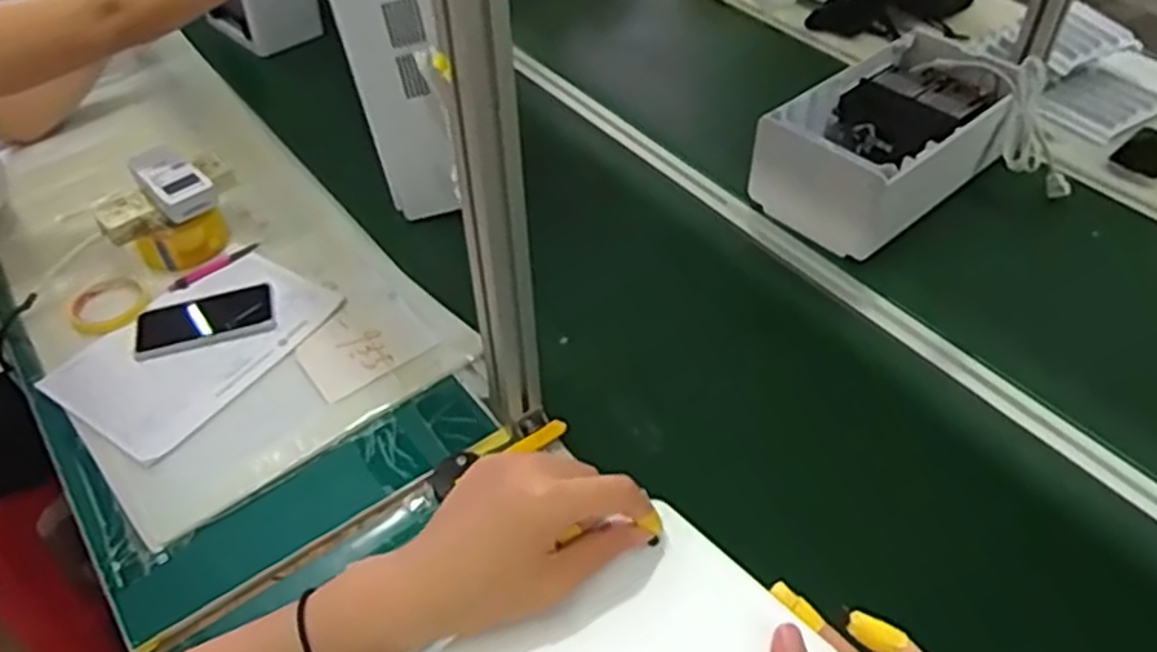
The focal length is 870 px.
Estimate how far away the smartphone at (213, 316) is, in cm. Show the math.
Opposite edges: (135, 337), (274, 304)
Real span across the line of sight: about 17.3 cm
Span in the image = sqrt((274 - 135)^2 + (337 - 304)^2) = 143 px
Depth = focal length * real span / span in the image = 870 * 17.3 / 143 = 105.3 cm
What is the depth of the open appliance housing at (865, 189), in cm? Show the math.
Opposite edges: (760, 208), (970, 51)
Real span across the line of sight: about 35.5 cm
Span in the image = sqrt((970 - 760)^2 + (208 - 51)^2) = 262 px
Depth = focal length * real span / span in the image = 870 * 35.5 / 262 = 117.9 cm
